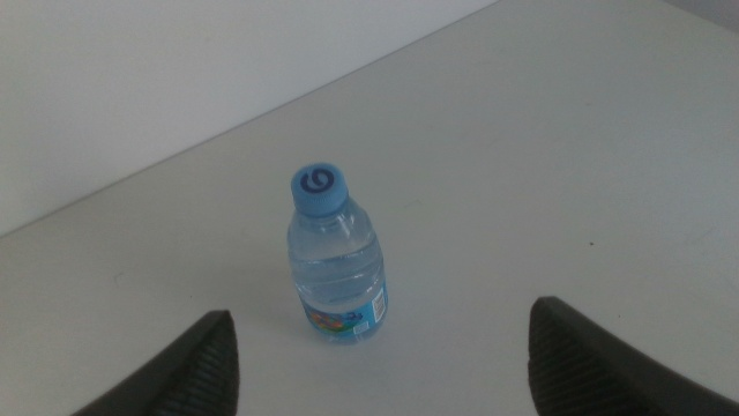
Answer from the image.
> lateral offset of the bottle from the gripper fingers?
2.5 centimetres to the left.
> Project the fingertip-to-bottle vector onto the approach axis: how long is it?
19.1 centimetres.
